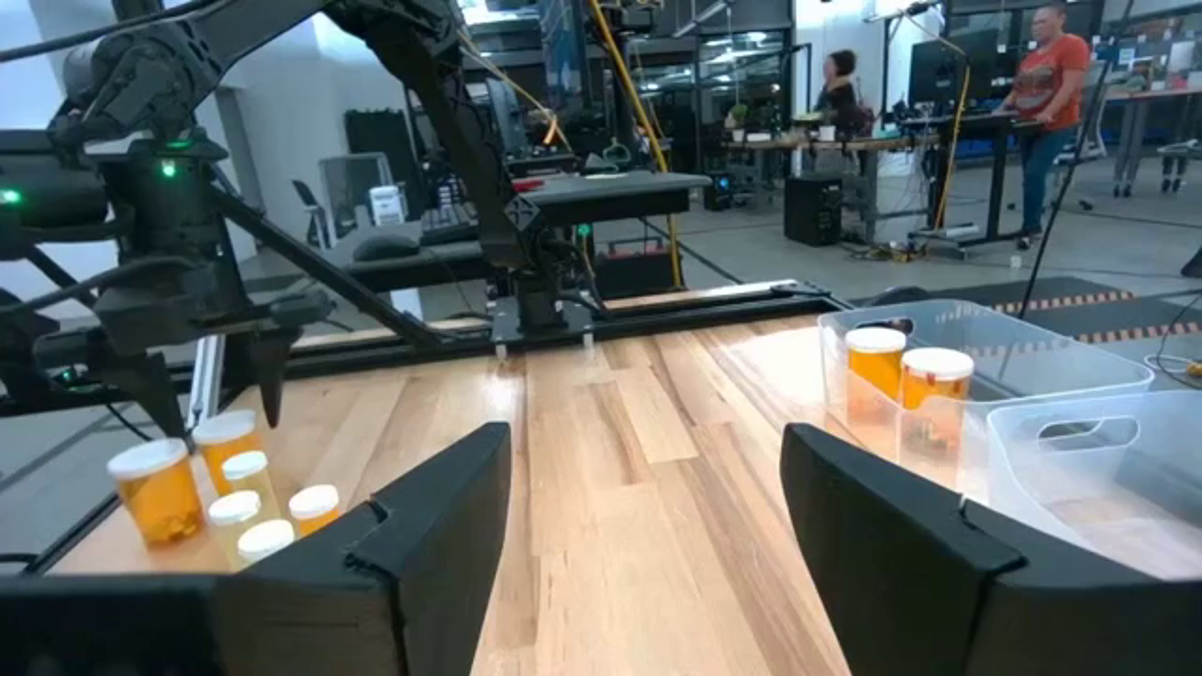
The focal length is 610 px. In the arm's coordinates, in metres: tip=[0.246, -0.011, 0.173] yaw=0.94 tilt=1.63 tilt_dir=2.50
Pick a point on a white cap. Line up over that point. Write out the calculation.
White cap: pixel (147, 459)
Where the gripper would land: below the picture
Error right in the picture ≈ -0.334 m
Error up in the picture ≈ 0.272 m
Picture right, in the arm's axes = (cos(yaw), sin(yaw)) = (cos(0.94), sin(0.94)) = (0.590, 0.808)
Picture up, in the arm's axes = (-sin(yaw), cos(yaw)) = (-0.808, 0.590)
Move = error right × picture right + error up × picture up = -0.334 × (0.590, 0.808) + 0.272 × (-0.808, 0.590) = (-0.417, -0.109) m
Goal = tip + move = (0.246, -0.011) + (-0.417, -0.109) = (-0.171, -0.120) m
Length of the move = √((-0.417)² + (-0.109)²) = 0.431 m
Lined up already (within 0.02 m)? 0.431 ≥ 0.02, so no
